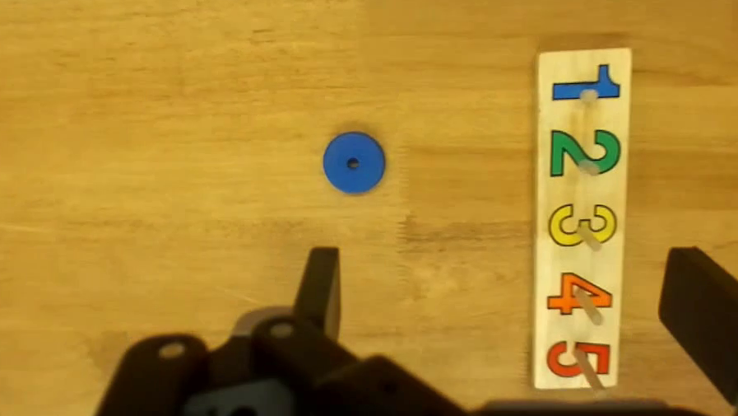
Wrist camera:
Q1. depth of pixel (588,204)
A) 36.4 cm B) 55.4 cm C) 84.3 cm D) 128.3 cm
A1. A

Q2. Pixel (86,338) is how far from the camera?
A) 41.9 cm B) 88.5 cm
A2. A

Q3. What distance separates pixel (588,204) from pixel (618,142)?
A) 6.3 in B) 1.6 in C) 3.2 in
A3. B

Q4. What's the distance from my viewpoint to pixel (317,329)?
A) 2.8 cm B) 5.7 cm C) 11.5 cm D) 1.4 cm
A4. C

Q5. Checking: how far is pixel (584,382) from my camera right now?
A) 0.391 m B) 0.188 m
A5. A

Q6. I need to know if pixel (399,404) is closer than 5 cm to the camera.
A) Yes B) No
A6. B

